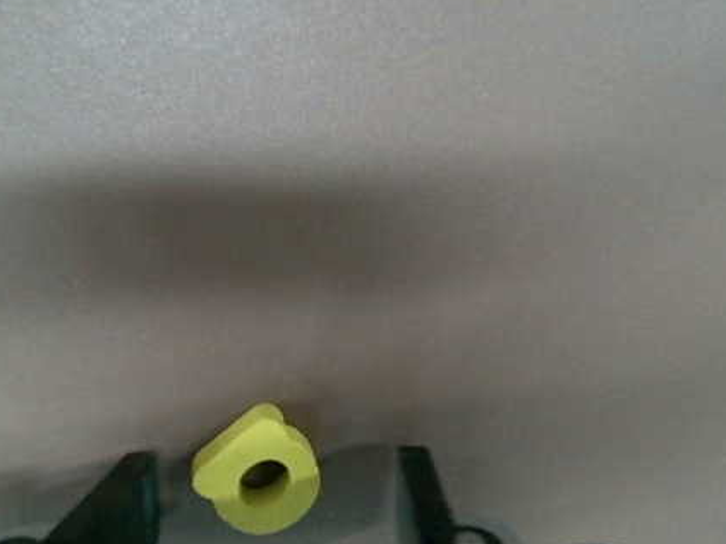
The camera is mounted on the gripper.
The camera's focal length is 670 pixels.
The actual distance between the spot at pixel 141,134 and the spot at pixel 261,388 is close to 6.2 cm.
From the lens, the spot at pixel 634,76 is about 15.5 cm away.
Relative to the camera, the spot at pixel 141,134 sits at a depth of 13.3 cm.
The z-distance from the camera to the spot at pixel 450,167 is 15.0 cm.
